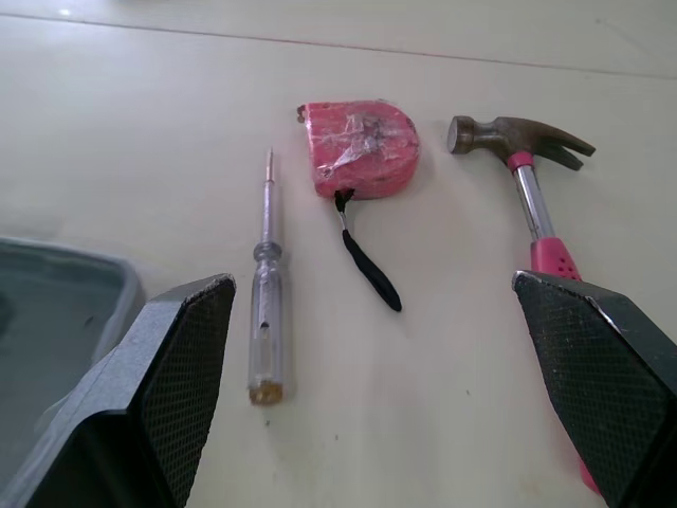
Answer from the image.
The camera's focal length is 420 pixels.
Q1. Which of the tape measure at [358, 147] and the test screwdriver at [261, 316] is the camera farther from? Reply in plain English.
A1. The tape measure.

Q2. Tell me the distance from the camera to the spot at [406, 62]. Round it. Reply in plain English.
A2. Roughly 26 cm from the viewpoint.

Q3. Compute the norm of the vector from the test screwdriver at [261, 316] to the tape measure at [358, 147]. Round it. Reply in plain English.
A3. Somewhere around 9 cm.

Q4. Which one is farther, camera-wise: the spot at [365, 170] or the spot at [227, 282]? Reply in plain English.
A4. Looks like the spot at [365, 170].

